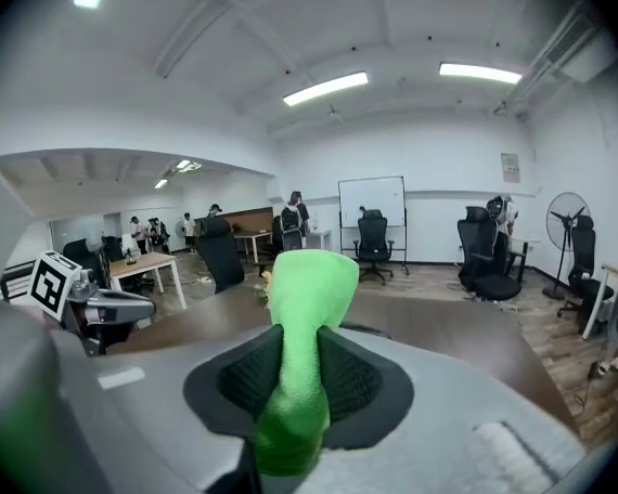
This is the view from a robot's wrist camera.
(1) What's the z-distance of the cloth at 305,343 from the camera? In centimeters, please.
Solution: 9.2 centimeters
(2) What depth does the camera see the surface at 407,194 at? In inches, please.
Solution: 108.6 inches
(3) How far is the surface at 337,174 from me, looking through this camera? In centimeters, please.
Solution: 322.0 centimeters
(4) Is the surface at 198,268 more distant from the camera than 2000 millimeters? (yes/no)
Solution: yes
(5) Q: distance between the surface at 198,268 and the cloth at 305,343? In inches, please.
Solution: 181.1 inches
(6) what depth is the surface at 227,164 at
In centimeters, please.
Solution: 245.5 centimeters
